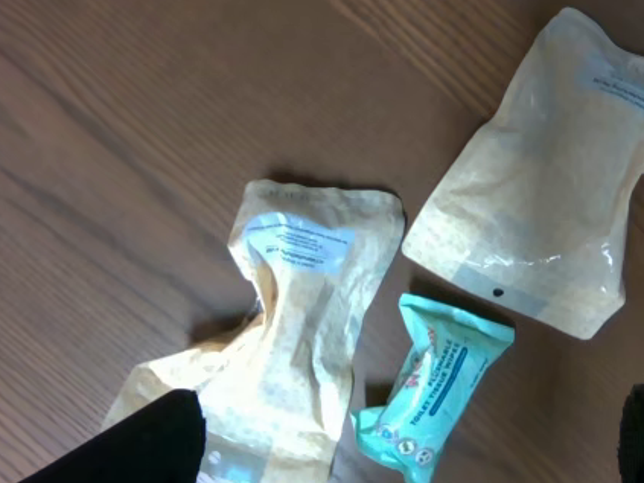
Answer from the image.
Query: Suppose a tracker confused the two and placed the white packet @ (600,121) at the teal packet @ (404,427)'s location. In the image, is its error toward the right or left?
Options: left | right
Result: left
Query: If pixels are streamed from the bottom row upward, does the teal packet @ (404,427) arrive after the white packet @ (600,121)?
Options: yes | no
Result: no
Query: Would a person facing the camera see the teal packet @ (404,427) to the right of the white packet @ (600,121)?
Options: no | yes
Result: yes
